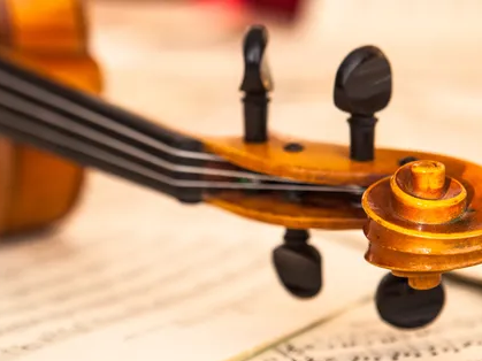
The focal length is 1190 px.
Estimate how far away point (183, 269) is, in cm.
50.4
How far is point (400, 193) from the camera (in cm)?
34.5
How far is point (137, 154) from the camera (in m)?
0.435
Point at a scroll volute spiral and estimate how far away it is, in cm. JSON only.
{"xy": [440, 219], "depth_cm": 34.1}
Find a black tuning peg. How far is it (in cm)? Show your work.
Location: (255, 84)
Edge pixels: (255, 25), (255, 141)
Apparent size = 141 − 25 = 116 px
Actual size ≈ 3.9 cm
Distance from the camera = focal length × actual size / apparent size = 1190 × 3.9 / 116 = 40.0 cm
